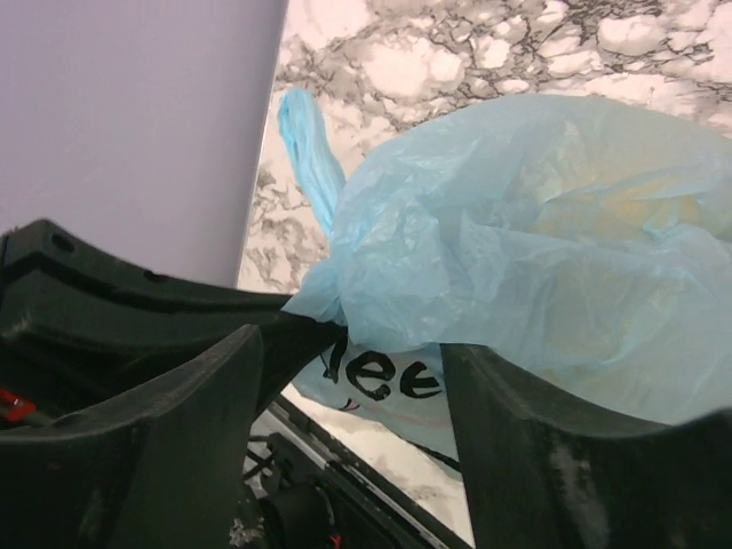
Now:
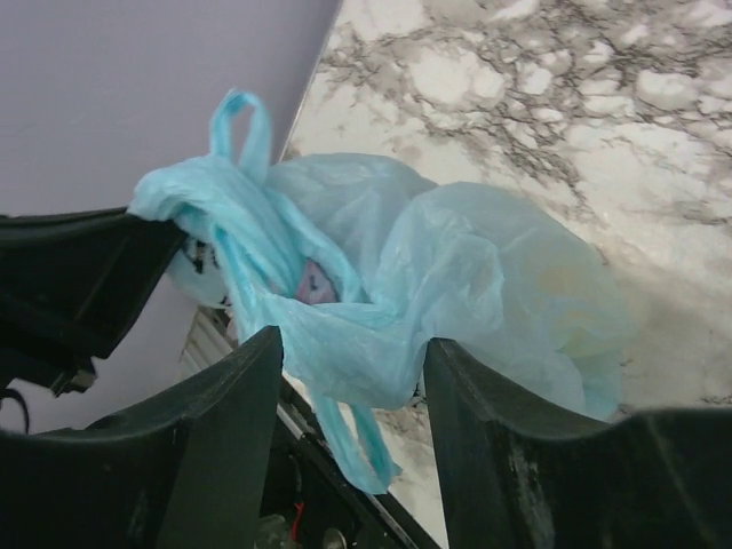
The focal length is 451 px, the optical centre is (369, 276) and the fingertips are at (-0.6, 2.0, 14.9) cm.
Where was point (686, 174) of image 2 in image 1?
[671, 117]
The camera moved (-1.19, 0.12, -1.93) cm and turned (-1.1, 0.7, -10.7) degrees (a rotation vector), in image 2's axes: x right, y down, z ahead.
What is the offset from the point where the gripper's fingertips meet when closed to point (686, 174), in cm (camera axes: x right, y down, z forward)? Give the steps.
In image 1: (671, 117)
Lens distortion: small
Without the rotation = (671, 117) rotated by (1.1, -0.7, 10.7) degrees = (690, 167)
Shift in y = 167 - 174 = -7 px, too small to triangulate
Depth ≈ 27.3 cm
Right of the camera ≈ 19.5 cm
Down from the camera ≈ -6.3 cm
Offset = (right, down, depth) - fingertips = (19.5, -6.3, 27.3) - (-0.6, 2.0, 14.9) = (20.1, -8.3, 12.4) cm
Between the fingers? no
